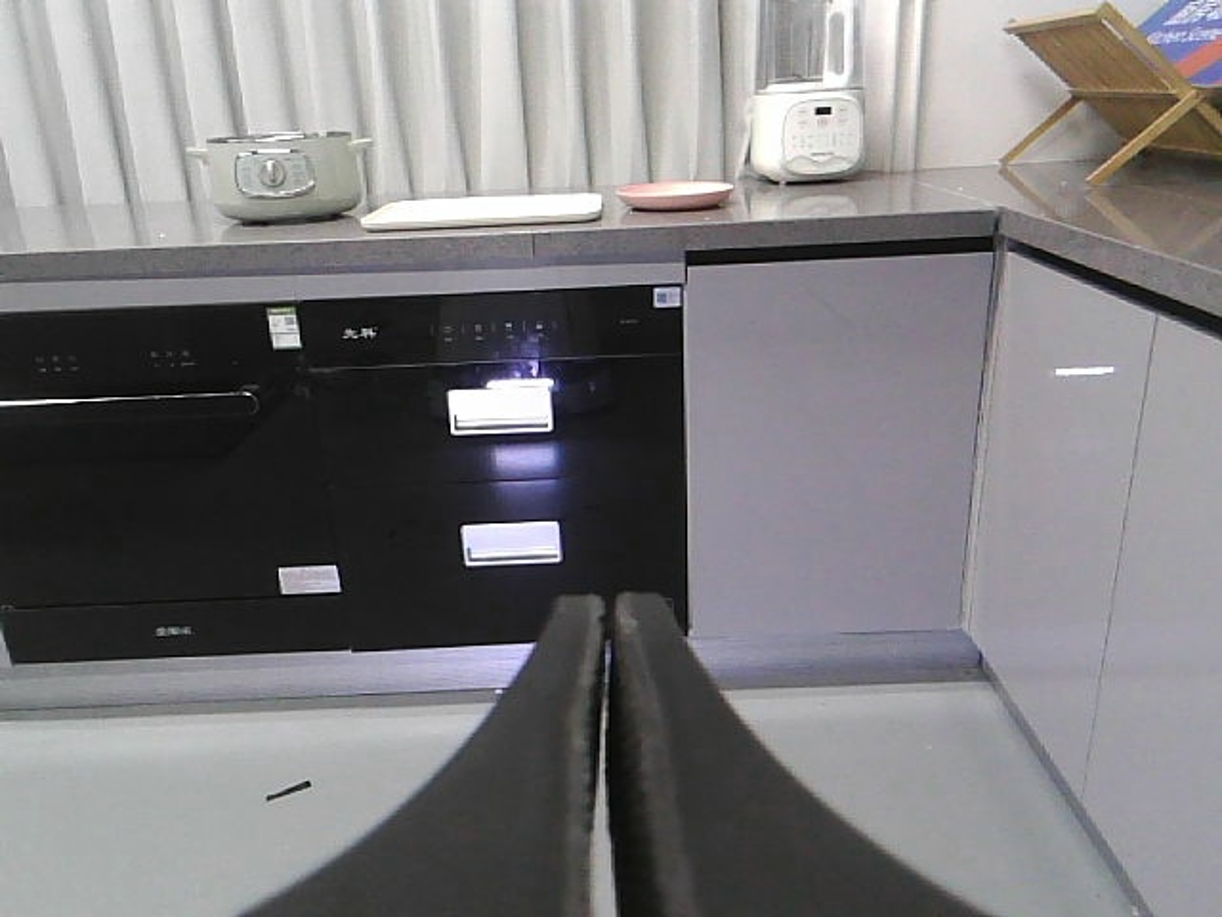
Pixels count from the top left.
Does the width of the pot at 270,176 exceed 0.06 m? Return JSON.
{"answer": true}
How far does the pot at 270,176 sit from the wooden rack at 1100,56 in m? Return JSON.
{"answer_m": 1.38}
